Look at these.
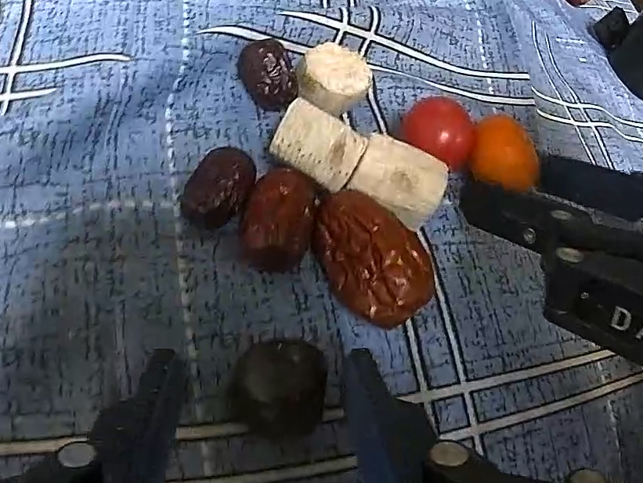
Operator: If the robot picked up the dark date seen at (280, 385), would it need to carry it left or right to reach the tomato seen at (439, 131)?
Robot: right
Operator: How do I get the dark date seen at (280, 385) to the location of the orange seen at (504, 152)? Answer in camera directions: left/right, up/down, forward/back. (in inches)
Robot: right by 3.5 / up by 2.7 / forward by 1.9
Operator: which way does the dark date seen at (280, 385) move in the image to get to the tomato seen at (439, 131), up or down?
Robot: up
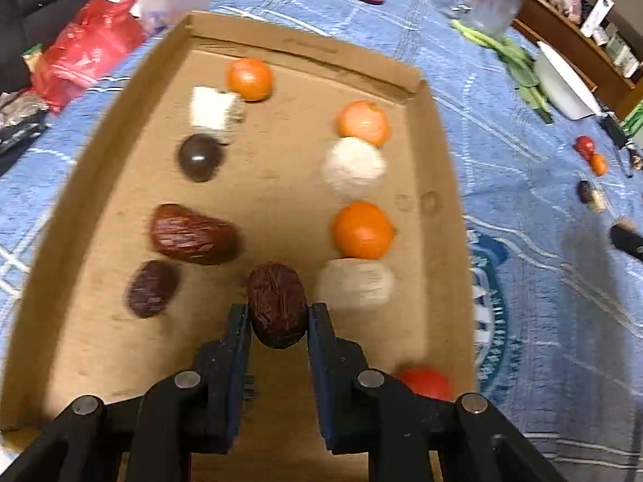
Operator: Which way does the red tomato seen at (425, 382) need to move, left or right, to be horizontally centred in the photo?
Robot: left
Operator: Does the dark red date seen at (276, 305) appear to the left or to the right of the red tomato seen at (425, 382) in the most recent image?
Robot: left
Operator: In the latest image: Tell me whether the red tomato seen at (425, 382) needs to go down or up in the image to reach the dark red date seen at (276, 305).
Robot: up
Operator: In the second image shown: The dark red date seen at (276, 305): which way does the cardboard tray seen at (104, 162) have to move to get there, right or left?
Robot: right
